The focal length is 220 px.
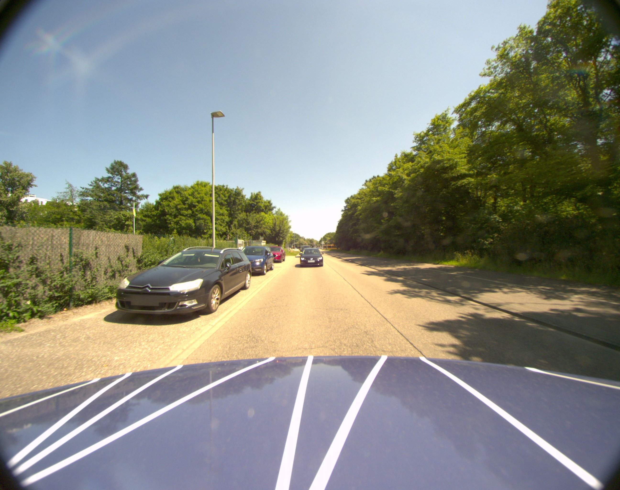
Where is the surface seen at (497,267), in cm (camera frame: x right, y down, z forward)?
(1000, 107, 1171)

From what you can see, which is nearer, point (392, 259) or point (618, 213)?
point (618, 213)

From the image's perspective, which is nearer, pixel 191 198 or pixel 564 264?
pixel 564 264

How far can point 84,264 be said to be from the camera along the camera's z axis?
4.92 metres

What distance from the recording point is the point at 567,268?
9.19m

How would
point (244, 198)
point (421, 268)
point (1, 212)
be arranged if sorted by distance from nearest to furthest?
point (421, 268)
point (244, 198)
point (1, 212)

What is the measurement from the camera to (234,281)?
6276mm

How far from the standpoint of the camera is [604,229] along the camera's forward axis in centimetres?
911

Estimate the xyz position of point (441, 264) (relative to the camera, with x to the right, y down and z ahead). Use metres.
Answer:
(9.05, 1.21, 15.10)

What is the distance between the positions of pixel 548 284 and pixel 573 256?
310 cm

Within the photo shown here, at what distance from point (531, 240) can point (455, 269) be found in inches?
147

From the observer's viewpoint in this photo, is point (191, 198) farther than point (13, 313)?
Yes

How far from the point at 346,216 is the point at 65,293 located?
61.6 meters

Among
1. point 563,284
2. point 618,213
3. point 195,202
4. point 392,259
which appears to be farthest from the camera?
point 195,202

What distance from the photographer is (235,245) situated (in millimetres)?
14985

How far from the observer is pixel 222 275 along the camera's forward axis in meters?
5.75

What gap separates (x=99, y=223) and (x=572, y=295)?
196 feet

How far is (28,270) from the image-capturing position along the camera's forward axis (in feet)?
13.2

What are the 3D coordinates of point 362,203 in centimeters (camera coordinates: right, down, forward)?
(1031, -880, 4396)

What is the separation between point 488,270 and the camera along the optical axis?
11.3m

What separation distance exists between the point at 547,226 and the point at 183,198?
5034 cm

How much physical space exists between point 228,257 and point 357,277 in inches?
269

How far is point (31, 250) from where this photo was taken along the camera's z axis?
161 inches
